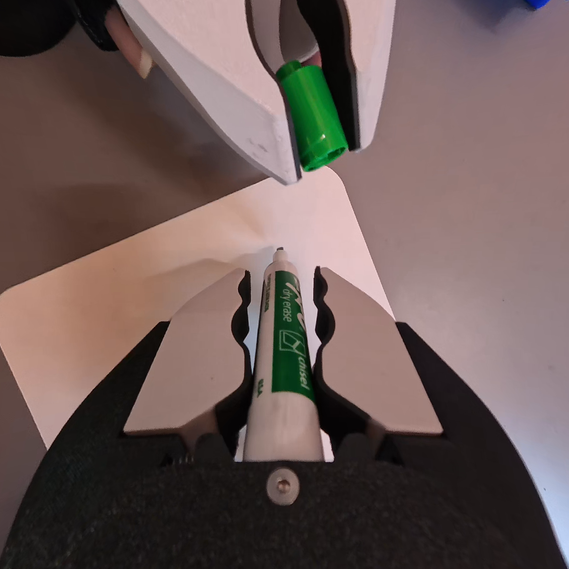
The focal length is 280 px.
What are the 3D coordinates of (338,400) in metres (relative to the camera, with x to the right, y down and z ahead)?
(0.013, 0.029, 0.068)

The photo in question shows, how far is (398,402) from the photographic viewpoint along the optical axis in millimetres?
67

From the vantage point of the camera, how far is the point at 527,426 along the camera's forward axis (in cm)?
17.3

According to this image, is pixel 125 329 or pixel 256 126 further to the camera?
pixel 125 329

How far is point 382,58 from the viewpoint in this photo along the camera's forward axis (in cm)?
7.9

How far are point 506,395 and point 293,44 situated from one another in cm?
21.9

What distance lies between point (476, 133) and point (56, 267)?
0.268 metres

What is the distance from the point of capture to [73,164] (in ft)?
0.564

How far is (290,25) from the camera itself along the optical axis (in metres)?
0.106

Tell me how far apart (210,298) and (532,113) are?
21.6 centimetres

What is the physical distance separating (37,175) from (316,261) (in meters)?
0.178

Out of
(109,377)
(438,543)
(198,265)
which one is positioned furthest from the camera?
(198,265)

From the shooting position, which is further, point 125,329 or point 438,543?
point 125,329

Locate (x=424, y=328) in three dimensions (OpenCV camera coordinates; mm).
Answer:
(86, 28, 173)

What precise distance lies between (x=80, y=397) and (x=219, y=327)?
5.71 inches

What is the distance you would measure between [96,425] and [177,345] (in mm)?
27

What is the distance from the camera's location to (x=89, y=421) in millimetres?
63

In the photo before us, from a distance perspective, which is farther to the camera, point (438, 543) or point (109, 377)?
point (109, 377)

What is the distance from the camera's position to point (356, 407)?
2.60 inches

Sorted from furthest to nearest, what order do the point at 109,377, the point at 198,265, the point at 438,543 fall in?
the point at 198,265, the point at 109,377, the point at 438,543

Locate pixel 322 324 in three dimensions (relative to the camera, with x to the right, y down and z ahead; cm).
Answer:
(1.4, 1.5, 10.4)

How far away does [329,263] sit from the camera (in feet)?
0.563

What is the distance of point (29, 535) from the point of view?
46mm
